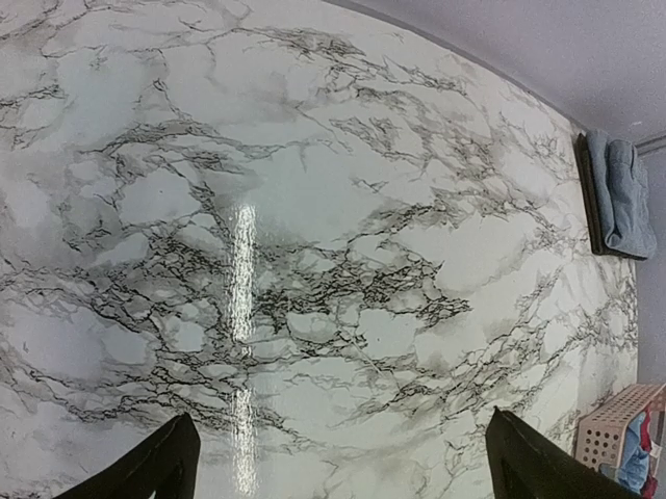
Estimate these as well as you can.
From where the picture was taken, the surface at (218,225) is about 9.3 in away.
When the surface at (421,206) and the surface at (314,257) are compared by camera distance, the farther is the surface at (421,206).
In this image, the depth of the surface at (559,338) is roughly 15.5 in.
The surface at (282,429) and the surface at (421,206) sit about 8.9 in from each other.
The camera is separated from the surface at (282,429) by 9.2 in.
The estimated depth of the surface at (262,206) from the camera is 10.0 in.
In camera coordinates, the surface at (312,344) has a depth of 10.0 in.
